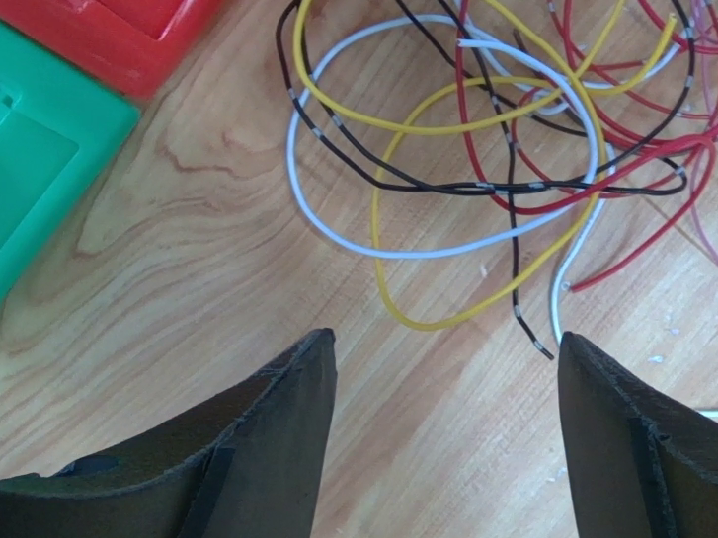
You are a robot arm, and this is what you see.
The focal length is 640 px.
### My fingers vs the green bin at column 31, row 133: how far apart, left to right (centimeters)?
left 9.8

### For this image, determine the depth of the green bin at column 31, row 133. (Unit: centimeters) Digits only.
15.0

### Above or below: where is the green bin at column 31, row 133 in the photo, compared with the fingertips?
above

